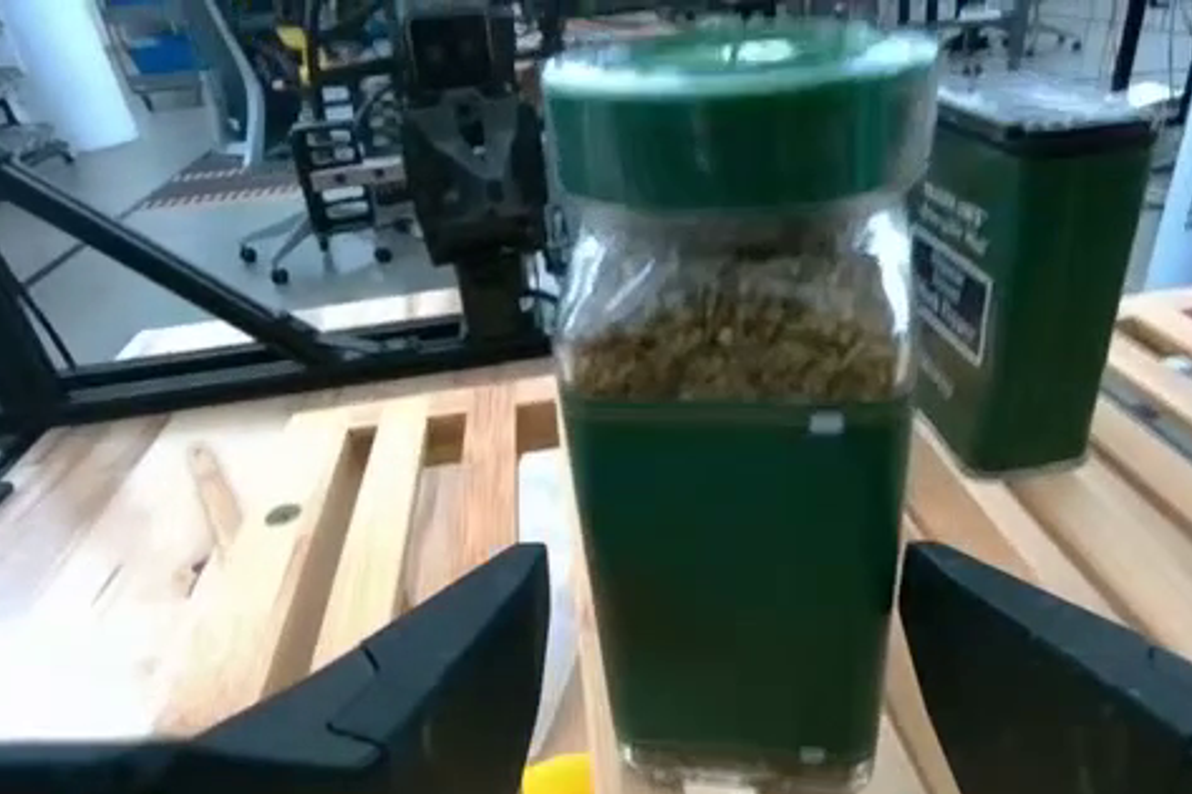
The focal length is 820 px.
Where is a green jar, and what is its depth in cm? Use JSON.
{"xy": [742, 129], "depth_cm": 7.4}
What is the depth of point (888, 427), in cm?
8.8
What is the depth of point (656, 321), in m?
0.085
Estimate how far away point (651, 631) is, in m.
0.107
